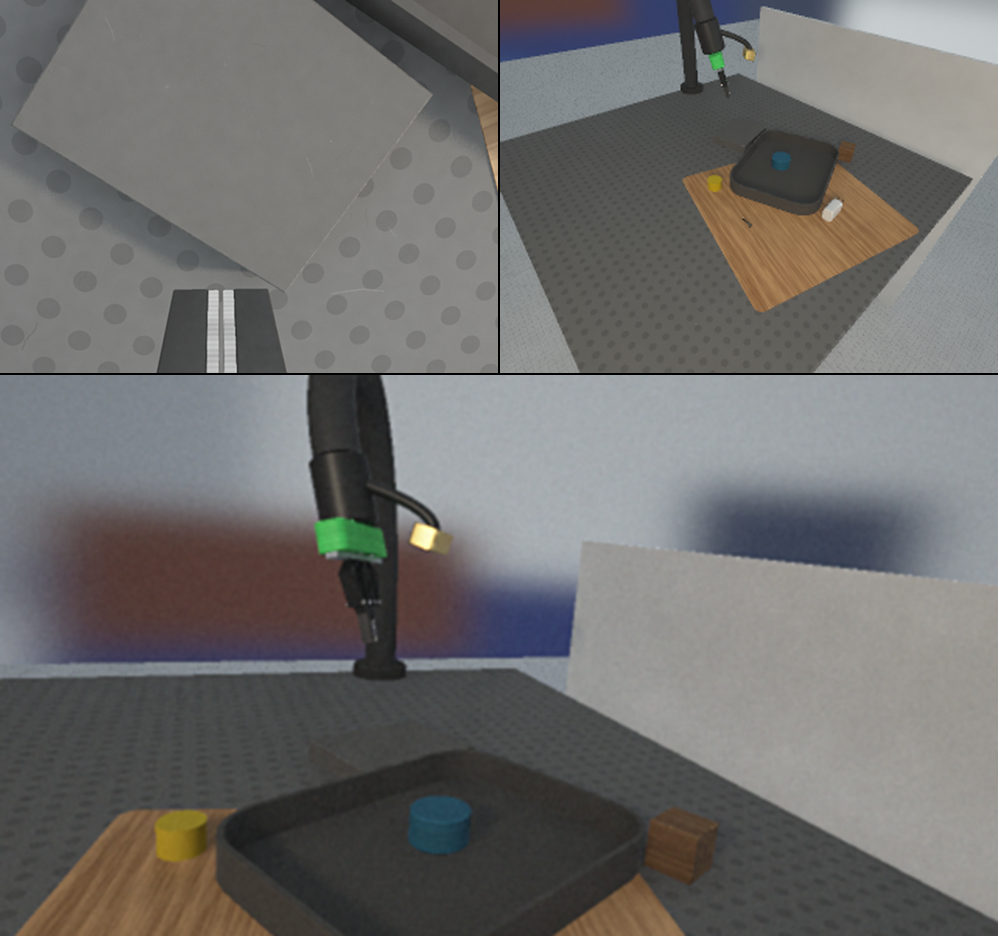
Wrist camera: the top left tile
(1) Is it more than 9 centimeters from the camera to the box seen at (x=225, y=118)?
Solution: Yes.
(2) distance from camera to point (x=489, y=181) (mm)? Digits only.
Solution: 261
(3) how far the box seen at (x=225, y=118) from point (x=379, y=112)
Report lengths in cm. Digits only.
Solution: 7
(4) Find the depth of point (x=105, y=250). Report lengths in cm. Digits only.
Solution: 24
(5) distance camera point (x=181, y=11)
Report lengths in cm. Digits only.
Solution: 19
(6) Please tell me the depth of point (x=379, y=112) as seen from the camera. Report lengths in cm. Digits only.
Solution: 22
